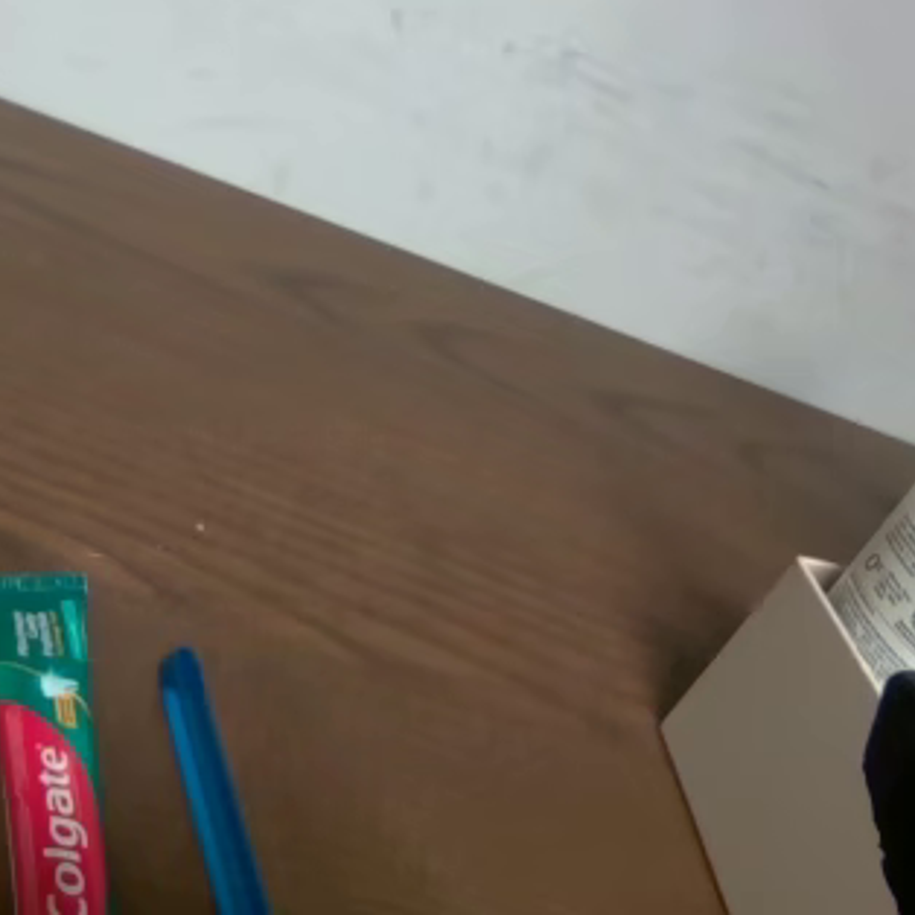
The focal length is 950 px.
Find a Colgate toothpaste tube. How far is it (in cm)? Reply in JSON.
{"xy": [30, 607], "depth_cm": 28.3}
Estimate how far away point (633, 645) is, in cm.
38.9
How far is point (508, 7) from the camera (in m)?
0.54
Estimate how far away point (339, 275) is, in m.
0.56
